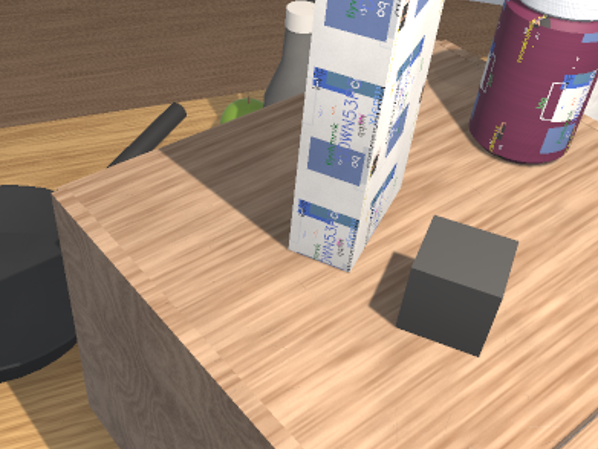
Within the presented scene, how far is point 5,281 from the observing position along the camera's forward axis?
2.273 feet

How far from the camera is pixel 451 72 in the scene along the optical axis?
0.606 meters

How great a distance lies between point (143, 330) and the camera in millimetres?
415

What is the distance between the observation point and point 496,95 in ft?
1.623

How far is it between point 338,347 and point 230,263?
8.2 centimetres

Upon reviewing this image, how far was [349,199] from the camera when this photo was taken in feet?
1.280

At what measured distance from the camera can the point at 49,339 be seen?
0.646 meters

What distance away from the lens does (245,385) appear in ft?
1.173

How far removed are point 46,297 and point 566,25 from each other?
49.7cm

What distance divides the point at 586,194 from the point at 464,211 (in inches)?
3.49

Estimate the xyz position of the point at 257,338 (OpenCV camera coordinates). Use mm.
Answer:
(-22, 59, 381)

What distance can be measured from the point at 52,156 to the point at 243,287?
52.6cm

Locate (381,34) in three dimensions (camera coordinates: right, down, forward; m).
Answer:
(0.036, -0.083, 0.328)

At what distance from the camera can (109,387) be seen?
52.5 cm
